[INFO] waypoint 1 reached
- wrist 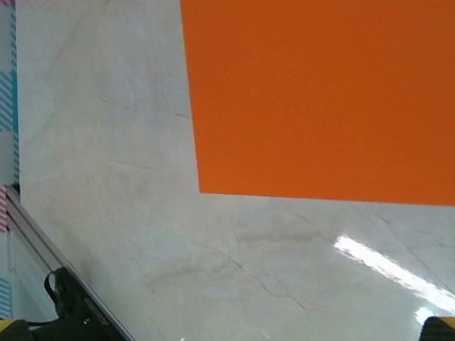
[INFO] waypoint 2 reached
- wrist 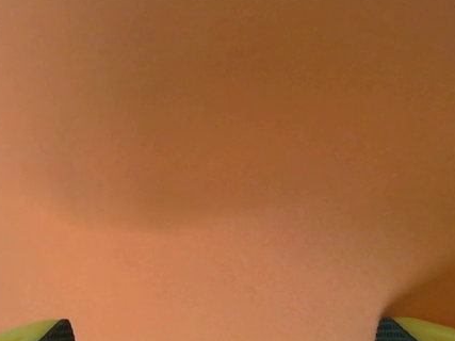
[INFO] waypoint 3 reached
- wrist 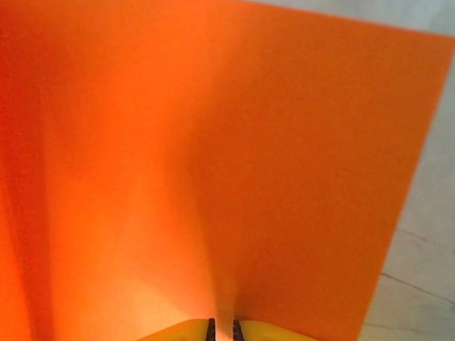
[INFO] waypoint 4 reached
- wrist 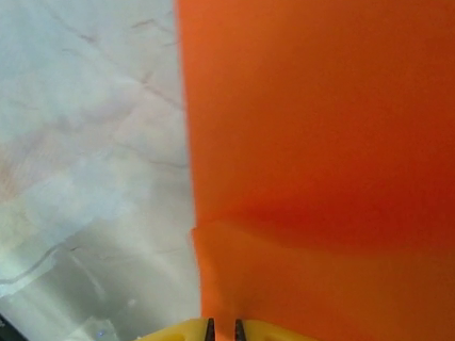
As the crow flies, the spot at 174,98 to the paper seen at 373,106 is 0.036 meters.
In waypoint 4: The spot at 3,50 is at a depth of 0.107 meters.
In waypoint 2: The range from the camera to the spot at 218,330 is 0.109 meters.
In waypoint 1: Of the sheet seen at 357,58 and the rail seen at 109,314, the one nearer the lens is the sheet.
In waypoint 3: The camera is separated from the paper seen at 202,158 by 0.068 meters.
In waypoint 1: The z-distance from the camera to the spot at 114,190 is 0.385 meters.
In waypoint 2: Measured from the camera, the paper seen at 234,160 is 0.086 meters away.
